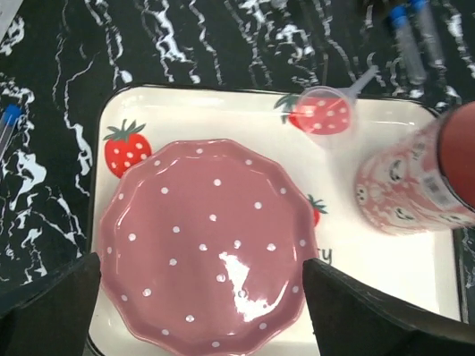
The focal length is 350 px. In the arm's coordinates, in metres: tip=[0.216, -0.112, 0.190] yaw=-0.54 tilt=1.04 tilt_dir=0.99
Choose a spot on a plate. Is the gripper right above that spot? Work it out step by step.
Plate: at (207, 241)
Spot straight below the gripper: (191, 271)
Offset right in the picture ≈ 0.014 m
Offset up in the picture ≈ 0.028 m
Picture right, in the arm's axes = (cos(yaw), sin(yaw)) = (cos(-0.54), sin(-0.54)) = (0.858, -0.514)
Picture up, in the arm's axes = (-sin(yaw), cos(yaw)) = (0.514, 0.858)
Move = offset right × picture right + offset up × picture up = 0.014 × (0.858, -0.514) + 0.028 × (0.514, 0.858) = (0.026, 0.017) m
New position = tip + move = (0.216, -0.112) + (0.026, 0.017) = (0.242, -0.095) m
Length of the move = √(0.026² + 0.017²) = 0.031 m
Lined up (within 0.02 m)? 0.031 ≥ 0.02, so no
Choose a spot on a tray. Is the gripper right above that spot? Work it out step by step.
Tray: at (411, 267)
Spot straight below the gripper: (191, 271)
Offset right in the picture ≈ 0.214 m
Offset up in the picture ≈ 0.006 m
Picture right, in the arm's axes = (cos(yaw), sin(yaw)) = (cos(-0.54), sin(-0.54)) = (0.858, -0.514)
Picture up, in the arm's axes = (-sin(yaw), cos(yaw)) = (0.514, 0.858)
Move = offset right × picture right + offset up × picture up = 0.214 × (0.858, -0.514) + 0.006 × (0.514, 0.858) = (0.187, -0.105) m
New position = tip + move = (0.216, -0.112) + (0.187, -0.105) = (0.403, -0.217) m
Length of the move = √(0.187² + (-0.105)²) = 0.214 m
Lined up (within 0.02 m)? 0.214 ≥ 0.02, so no
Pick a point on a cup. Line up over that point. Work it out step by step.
Cup: at (425, 183)
Spot straight below the gripper: (191, 271)
Offset right in the picture ≈ 0.160 m
Offset up in the picture ≈ 0.061 m
Picture right, in the arm's axes = (cos(yaw), sin(yaw)) = (cos(-0.54), sin(-0.54)) = (0.858, -0.514)
Picture up, in the arm's axes = (-sin(yaw), cos(yaw)) = (0.514, 0.858)
Move = offset right × picture right + offset up × picture up = 0.160 × (0.858, -0.514) + 0.061 × (0.514, 0.858) = (0.169, -0.030) m
New position = tip + move = (0.216, -0.112) + (0.169, -0.030) = (0.385, -0.142) m
Length of the move = √(0.169² + (-0.030)²) = 0.172 m
Lined up already (within 0.02 m)? 0.172 ≥ 0.02, so no
